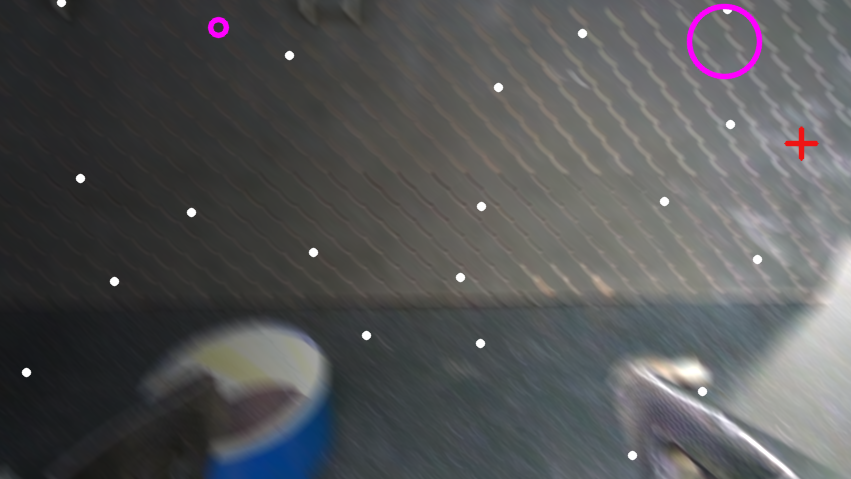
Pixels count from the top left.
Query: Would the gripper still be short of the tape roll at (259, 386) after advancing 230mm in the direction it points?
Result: no
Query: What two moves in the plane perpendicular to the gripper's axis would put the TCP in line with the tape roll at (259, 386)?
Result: 110mm to the left, 145mm down
